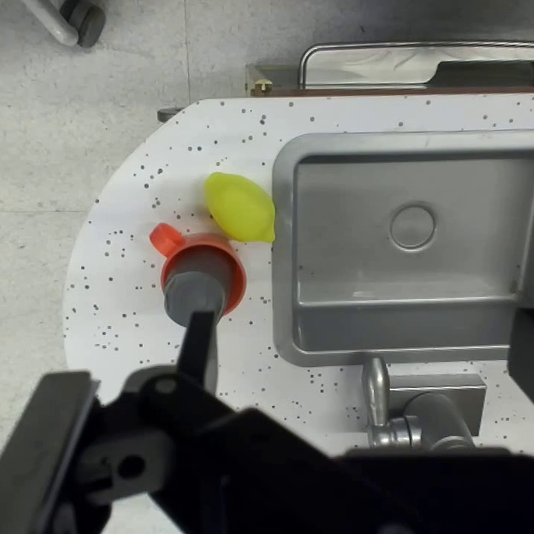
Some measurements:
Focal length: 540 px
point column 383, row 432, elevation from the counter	4.3 centimetres
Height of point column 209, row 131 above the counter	0.0 centimetres
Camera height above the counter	38.0 centimetres
